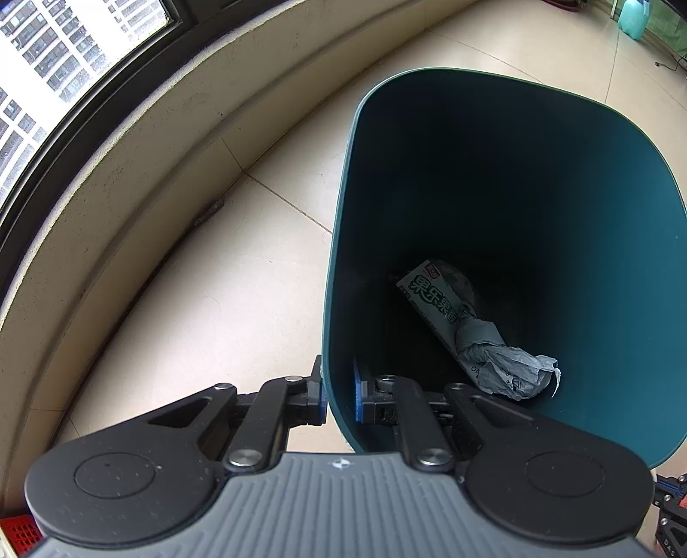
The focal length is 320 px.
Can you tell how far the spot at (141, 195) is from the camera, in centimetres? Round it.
42 centimetres.
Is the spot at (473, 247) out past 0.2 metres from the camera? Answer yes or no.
Yes.
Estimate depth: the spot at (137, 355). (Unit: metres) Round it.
0.47 metres.
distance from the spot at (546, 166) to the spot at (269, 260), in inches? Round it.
15 inches.
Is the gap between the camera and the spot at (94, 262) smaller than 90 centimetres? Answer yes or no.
Yes.
